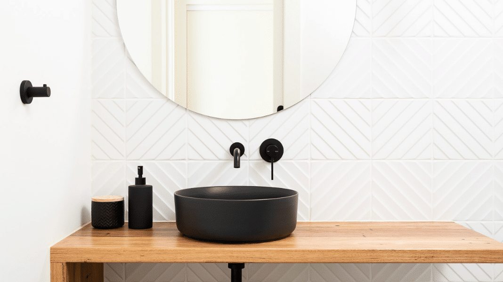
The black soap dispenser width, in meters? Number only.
0.07
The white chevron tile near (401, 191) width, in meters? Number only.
0.21
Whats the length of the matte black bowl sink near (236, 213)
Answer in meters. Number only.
0.33
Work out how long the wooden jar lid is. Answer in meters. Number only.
0.10
